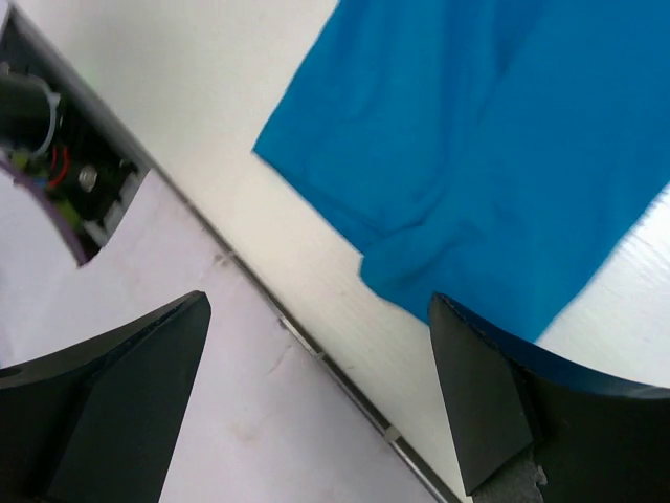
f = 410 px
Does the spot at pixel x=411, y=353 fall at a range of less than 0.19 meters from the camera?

No.

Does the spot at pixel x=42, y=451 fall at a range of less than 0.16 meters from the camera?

Yes.

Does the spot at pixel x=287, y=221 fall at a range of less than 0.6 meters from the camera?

Yes.

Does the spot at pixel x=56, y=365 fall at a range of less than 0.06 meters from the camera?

No.

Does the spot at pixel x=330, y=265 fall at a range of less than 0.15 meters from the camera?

No.

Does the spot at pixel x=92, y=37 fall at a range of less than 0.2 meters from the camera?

No.

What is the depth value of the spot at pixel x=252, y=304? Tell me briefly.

Close to 0.281 meters.

